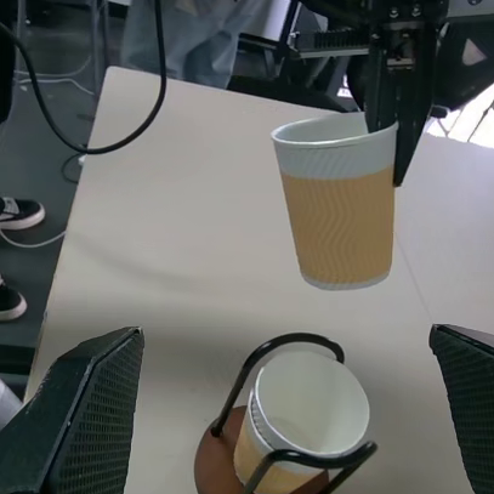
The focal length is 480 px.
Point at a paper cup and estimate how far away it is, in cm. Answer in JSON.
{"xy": [335, 164], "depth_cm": 23.1}
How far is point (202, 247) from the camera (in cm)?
50.5
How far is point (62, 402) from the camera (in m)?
0.07
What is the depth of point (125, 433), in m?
0.09
